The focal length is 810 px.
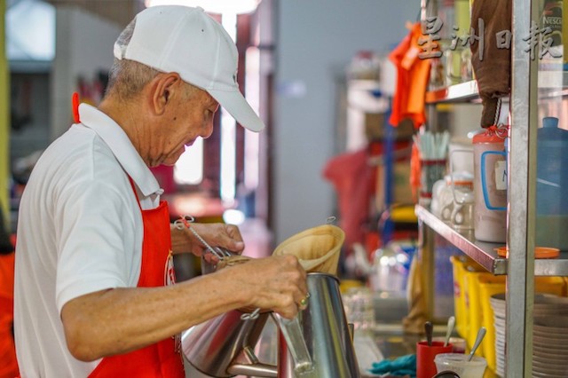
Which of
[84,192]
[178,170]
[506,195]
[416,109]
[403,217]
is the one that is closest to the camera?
[84,192]

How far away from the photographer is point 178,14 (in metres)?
1.70

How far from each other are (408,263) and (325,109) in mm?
5623

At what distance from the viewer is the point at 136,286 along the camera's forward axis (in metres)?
1.68

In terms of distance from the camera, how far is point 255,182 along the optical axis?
16.2m

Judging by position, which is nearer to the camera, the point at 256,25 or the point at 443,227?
the point at 443,227

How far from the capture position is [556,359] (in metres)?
1.92

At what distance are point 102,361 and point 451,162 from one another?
1.50 metres

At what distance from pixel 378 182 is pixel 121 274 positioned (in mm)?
6189

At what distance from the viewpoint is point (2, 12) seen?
477 centimetres

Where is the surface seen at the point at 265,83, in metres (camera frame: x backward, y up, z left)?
(-14.45, 1.88, 0.32)

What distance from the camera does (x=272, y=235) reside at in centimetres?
1202

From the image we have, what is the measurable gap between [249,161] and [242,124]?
1437cm

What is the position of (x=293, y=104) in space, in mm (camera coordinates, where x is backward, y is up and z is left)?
(-10172, 1064, -117)

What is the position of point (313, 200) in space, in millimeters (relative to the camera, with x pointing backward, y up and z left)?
(-10211, -151, -375)

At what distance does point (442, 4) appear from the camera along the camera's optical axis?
445 cm

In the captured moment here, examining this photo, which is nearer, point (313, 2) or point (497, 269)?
point (497, 269)

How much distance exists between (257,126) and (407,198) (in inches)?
212

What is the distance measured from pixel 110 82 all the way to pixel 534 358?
3.78ft

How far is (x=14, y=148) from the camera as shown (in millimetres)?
9664

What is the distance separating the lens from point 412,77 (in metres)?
3.37

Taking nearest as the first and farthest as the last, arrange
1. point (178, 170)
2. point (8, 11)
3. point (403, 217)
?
1. point (403, 217)
2. point (8, 11)
3. point (178, 170)

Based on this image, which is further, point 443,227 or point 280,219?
point 280,219
